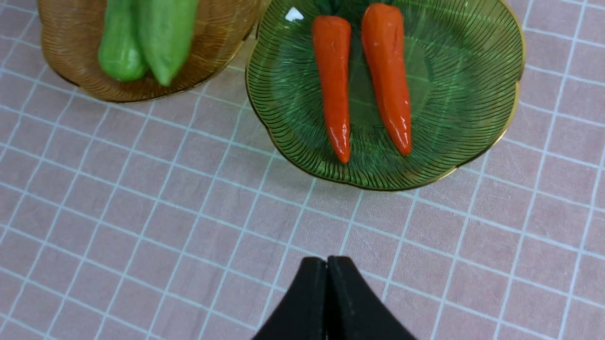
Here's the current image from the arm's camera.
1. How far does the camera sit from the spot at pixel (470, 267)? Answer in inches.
Maybe 15 inches.
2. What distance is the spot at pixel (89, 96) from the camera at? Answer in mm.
456 millimeters from the camera.
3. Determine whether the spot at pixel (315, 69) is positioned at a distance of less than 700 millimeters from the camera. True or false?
true
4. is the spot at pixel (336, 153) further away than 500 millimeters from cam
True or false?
false
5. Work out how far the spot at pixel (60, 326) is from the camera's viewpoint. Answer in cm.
I'd say 41 centimeters.
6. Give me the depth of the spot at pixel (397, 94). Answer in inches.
Roughly 15 inches.
